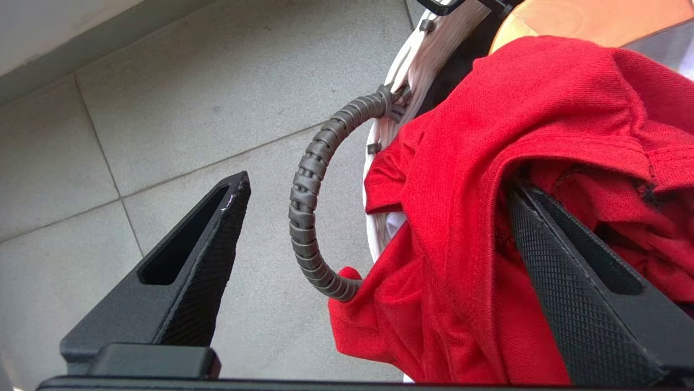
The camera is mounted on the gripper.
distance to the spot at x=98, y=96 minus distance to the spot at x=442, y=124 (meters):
0.454
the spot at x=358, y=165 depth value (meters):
0.560
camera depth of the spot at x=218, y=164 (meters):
0.589
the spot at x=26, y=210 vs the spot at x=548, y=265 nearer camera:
spot at x=548, y=265
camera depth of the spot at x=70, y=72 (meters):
0.576
